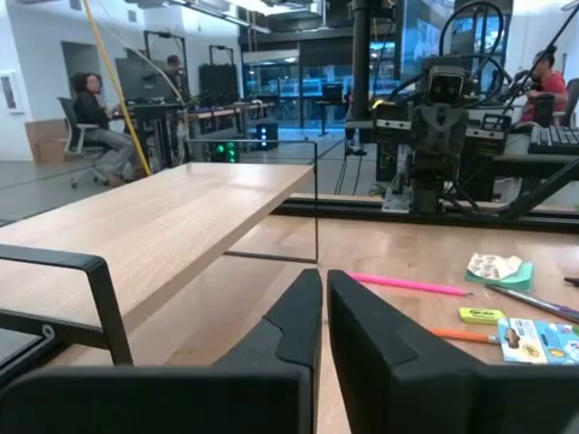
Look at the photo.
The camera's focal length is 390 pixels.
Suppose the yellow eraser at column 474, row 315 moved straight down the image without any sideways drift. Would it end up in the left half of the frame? no
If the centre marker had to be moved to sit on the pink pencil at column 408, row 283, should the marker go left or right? right
